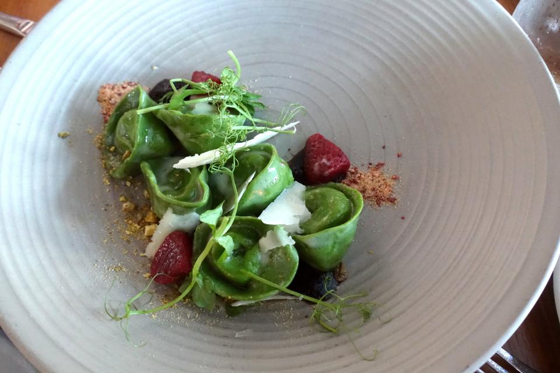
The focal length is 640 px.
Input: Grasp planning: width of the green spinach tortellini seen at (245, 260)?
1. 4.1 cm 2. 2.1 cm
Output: 1
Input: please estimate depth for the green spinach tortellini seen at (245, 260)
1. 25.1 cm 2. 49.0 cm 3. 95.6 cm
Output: 1
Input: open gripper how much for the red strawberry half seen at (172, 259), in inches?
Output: 0.6 in
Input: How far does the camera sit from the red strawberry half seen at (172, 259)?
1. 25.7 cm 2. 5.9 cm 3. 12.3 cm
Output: 1
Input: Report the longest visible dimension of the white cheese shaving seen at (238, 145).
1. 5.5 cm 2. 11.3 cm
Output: 1
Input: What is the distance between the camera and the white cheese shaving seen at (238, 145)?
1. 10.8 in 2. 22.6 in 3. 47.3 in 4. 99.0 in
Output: 1
